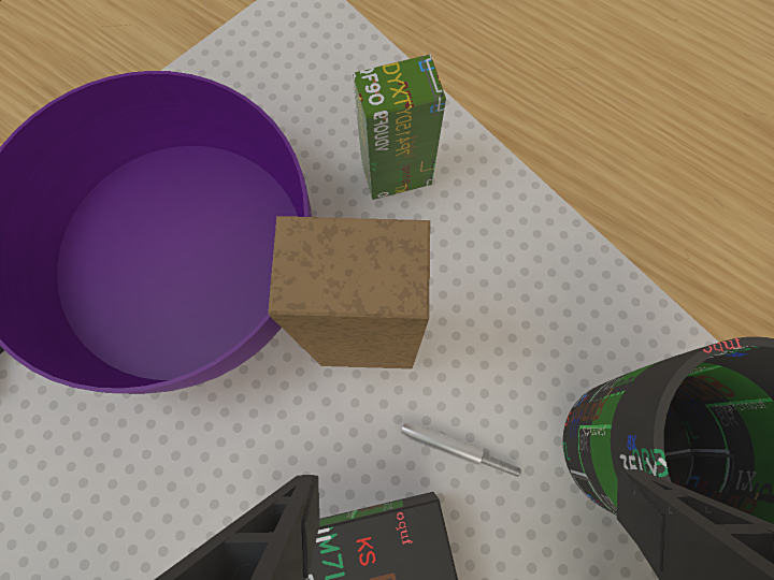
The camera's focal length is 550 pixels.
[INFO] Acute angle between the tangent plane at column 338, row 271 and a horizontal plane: 0°
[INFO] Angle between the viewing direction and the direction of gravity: 15°
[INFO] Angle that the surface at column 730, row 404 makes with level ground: 87°
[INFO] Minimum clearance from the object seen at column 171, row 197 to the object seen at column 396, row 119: 2.9 cm
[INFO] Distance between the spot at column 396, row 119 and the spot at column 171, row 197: 12.3 cm
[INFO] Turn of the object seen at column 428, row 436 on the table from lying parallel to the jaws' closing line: 22°
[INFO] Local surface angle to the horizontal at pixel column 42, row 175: 82°
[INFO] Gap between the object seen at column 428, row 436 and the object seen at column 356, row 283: 2.4 cm
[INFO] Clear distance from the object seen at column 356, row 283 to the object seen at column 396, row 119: 5.6 cm
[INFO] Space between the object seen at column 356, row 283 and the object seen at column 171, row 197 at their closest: 0.5 cm
